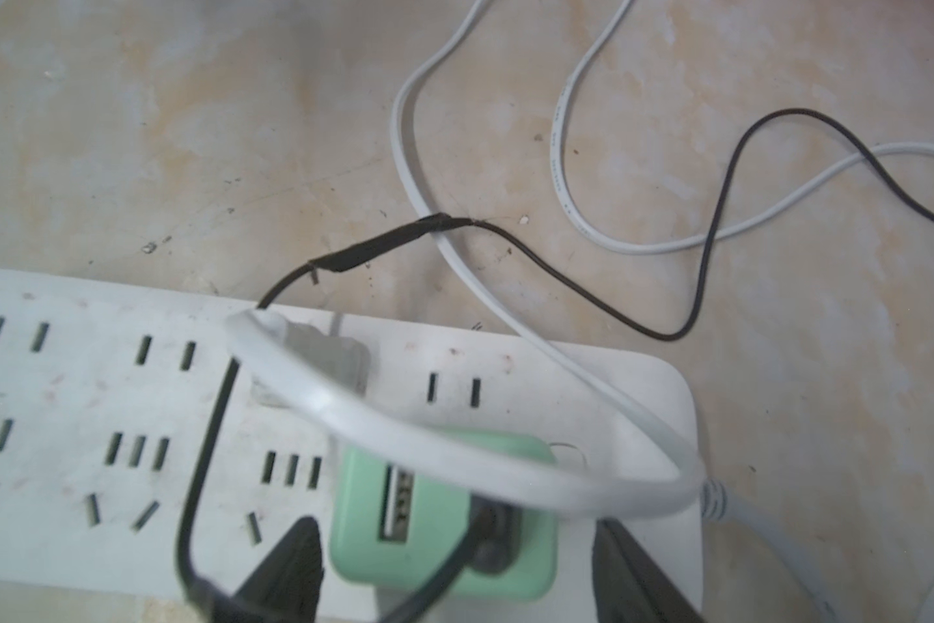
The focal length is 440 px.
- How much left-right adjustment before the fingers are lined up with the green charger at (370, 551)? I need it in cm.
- left by 1.5 centimetres
